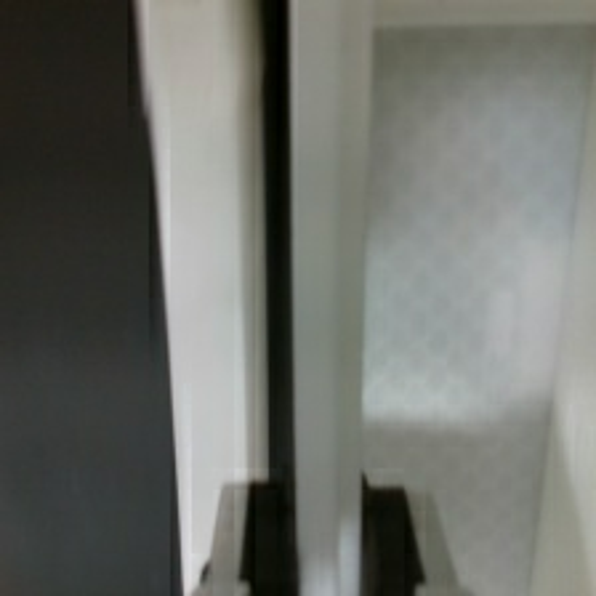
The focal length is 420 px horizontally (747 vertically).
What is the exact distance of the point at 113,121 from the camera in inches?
5.28

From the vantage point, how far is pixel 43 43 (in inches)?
5.18

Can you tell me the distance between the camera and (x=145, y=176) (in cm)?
13.6

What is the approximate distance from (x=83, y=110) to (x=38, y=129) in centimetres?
1.7

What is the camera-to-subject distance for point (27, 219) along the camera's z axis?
0.475 feet

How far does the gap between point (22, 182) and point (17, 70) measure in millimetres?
21

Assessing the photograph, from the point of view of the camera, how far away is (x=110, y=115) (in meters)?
0.134

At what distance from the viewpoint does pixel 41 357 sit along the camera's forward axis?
0.156 metres

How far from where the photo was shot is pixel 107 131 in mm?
135

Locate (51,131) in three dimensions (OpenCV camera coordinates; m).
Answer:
(-0.082, -0.030, 0.138)

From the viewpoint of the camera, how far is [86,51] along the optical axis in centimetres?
13.1

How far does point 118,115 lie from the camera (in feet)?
0.438

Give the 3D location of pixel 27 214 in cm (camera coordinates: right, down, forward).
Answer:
(-9.4, -1.5, 14.4)

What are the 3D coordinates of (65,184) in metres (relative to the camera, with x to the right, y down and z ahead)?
(-0.079, -0.020, 0.141)
